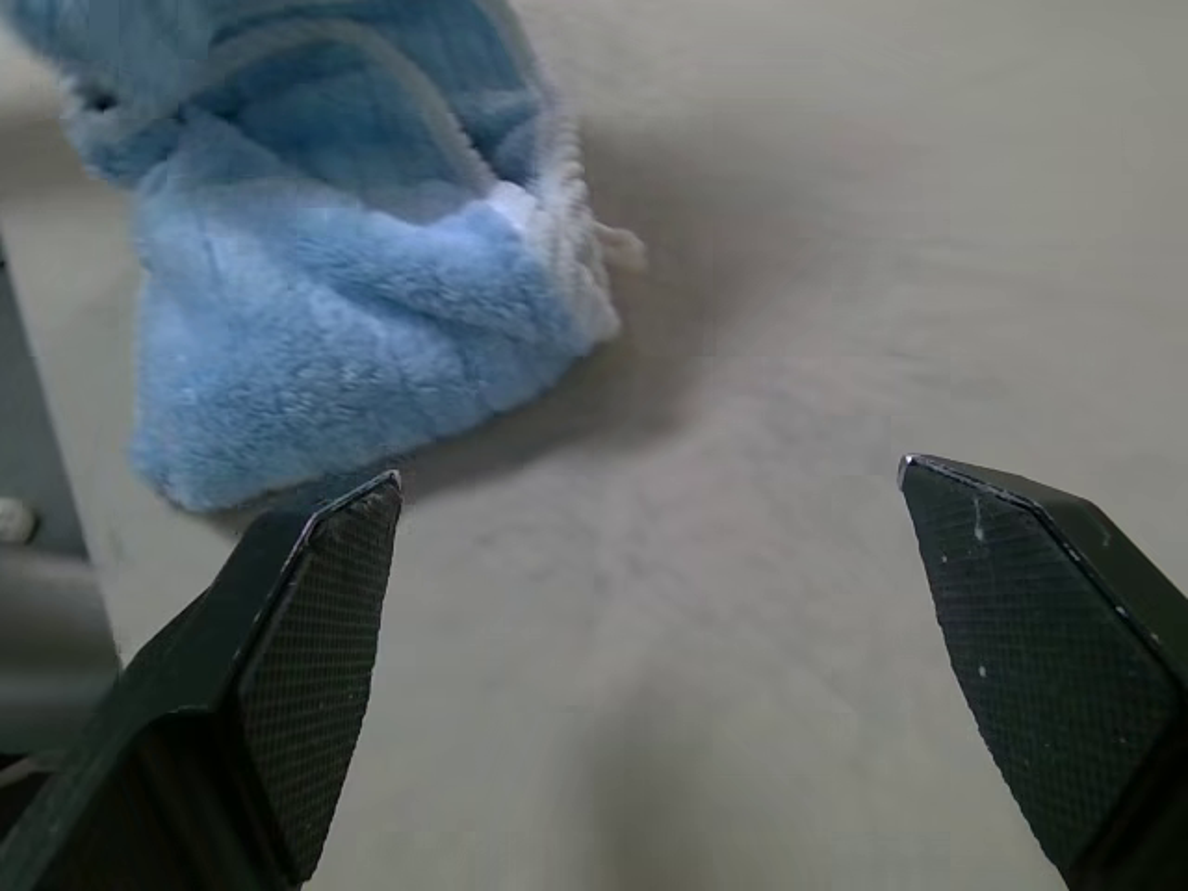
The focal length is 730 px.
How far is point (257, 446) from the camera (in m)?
0.150
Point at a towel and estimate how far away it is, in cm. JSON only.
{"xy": [368, 245], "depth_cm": 15.0}
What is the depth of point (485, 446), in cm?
17.0
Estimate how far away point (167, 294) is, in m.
0.166
